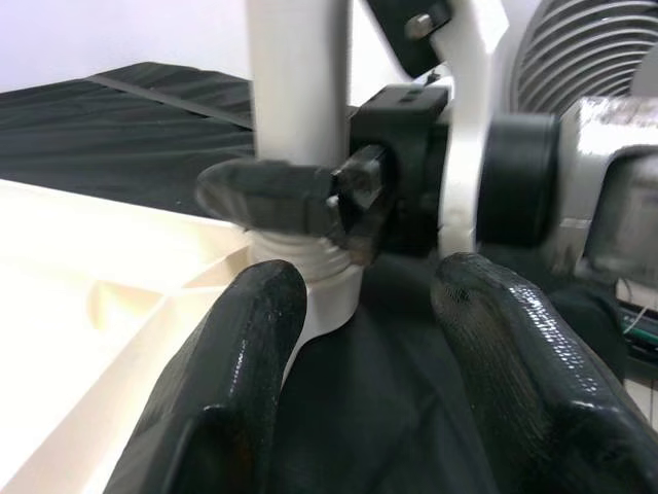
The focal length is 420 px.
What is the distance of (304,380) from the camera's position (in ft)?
0.571

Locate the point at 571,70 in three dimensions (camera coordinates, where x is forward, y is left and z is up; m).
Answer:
(0.353, -0.206, 0.151)

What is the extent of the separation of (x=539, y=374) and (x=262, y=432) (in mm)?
42

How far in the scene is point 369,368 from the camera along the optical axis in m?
0.179

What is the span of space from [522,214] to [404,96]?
0.059 meters

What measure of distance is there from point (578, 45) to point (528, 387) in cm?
38.2

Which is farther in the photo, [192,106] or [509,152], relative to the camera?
[192,106]

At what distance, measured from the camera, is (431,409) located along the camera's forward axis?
16.4cm

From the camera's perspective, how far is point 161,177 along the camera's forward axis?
0.282 m

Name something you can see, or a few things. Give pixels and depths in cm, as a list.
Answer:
- ribbed collar [307, 257]: 15.9 cm

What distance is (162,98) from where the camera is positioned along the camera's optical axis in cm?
41.7

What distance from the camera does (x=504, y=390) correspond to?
2.55 inches

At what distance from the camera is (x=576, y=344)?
62 mm

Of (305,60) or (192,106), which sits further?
(192,106)

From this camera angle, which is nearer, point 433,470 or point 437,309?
point 437,309

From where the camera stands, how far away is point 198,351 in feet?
0.207

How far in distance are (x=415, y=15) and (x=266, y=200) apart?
6.5cm

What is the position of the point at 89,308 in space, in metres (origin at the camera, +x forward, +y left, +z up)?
(0.183, 0.107, -0.027)
